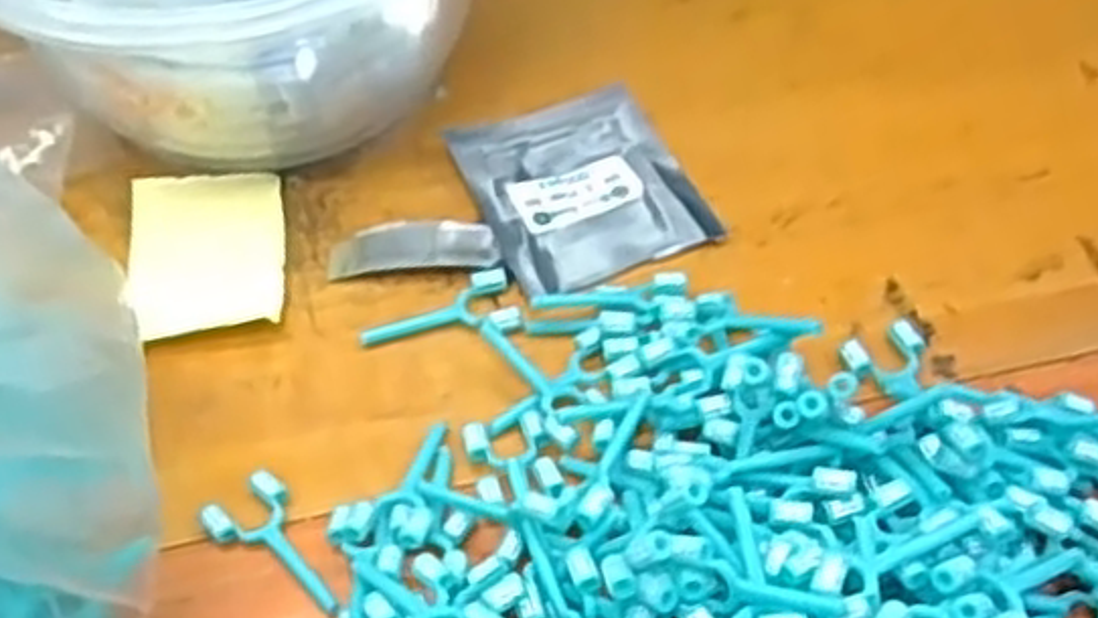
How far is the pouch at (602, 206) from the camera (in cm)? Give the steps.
Endpoints: (485, 224), (673, 155)
Real size ≈ 4.7 cm
Apparent size = √((673 − 485)² + (224 − 155)²) = 200 px
Focal length ≈ 1280 px
Depth = focal length × real size ÷ apparent size = 1280 × 4.7 ÷ 200 = 30.1 cm
